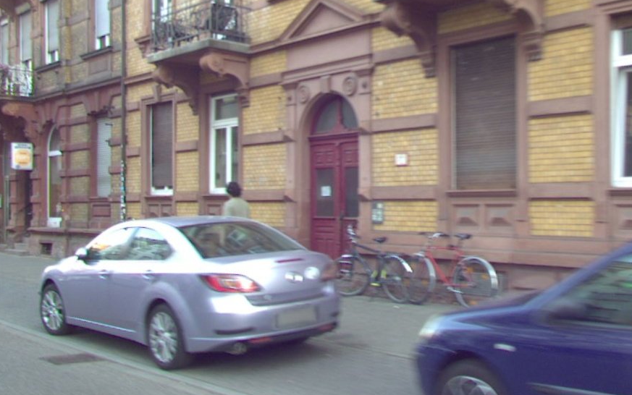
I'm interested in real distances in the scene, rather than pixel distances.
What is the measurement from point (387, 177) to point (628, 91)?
12.9 ft

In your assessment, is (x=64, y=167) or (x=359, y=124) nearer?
(x=359, y=124)

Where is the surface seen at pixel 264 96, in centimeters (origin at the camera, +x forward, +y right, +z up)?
(1381, -95, 187)

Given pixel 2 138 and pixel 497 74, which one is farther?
pixel 2 138

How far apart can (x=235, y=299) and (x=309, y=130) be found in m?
6.85

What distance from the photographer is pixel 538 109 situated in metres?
9.29

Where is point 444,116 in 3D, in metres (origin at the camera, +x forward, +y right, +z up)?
(10.59, 1.90, 1.16)

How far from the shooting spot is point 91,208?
765 inches

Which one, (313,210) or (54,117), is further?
(54,117)

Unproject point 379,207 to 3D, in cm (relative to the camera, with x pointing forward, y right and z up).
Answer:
(1165, 104, -17)

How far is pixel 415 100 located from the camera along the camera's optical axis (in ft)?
36.1

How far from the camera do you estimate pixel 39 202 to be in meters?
21.8

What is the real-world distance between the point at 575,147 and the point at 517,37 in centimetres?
174

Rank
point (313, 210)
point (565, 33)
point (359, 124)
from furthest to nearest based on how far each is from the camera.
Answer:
point (313, 210) → point (359, 124) → point (565, 33)

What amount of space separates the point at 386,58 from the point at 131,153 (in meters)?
8.55

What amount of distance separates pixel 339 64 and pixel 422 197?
292 cm

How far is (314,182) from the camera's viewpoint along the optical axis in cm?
1320

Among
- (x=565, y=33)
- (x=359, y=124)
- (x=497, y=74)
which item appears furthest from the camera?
(x=359, y=124)

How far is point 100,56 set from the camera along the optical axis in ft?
61.6

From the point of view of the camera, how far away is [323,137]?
44.4ft

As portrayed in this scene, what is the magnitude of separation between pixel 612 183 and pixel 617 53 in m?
1.58

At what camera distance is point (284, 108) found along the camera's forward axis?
13450mm

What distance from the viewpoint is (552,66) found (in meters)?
9.21
